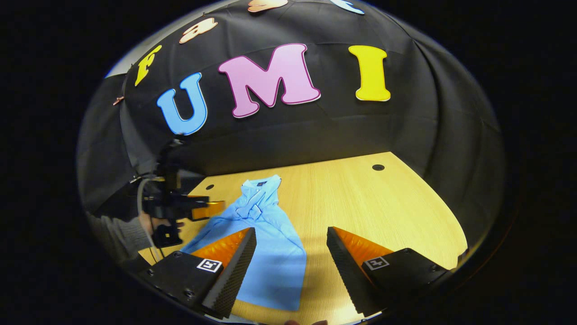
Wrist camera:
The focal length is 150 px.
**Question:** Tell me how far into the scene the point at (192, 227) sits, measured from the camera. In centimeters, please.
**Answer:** 41 cm

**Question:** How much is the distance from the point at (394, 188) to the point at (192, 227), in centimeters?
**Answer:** 72 cm

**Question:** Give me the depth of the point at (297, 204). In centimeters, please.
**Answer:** 44 cm

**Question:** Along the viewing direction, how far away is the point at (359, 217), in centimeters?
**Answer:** 32 cm

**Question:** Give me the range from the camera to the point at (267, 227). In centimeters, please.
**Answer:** 36 cm

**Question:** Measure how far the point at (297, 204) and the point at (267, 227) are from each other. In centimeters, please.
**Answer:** 12 cm

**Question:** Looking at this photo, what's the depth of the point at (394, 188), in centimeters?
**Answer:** 36 cm

